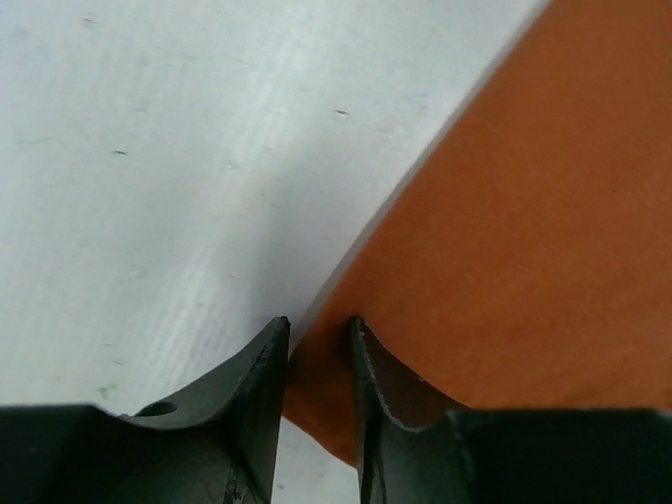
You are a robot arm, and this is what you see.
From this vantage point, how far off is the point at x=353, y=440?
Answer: 15.9 centimetres
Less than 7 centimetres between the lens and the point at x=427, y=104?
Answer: no
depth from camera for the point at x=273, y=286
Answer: 14.8 centimetres
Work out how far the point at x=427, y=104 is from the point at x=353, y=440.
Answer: 12.9 centimetres
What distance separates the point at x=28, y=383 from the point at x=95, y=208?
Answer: 6.8 centimetres
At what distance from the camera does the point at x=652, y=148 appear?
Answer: 14.7 centimetres
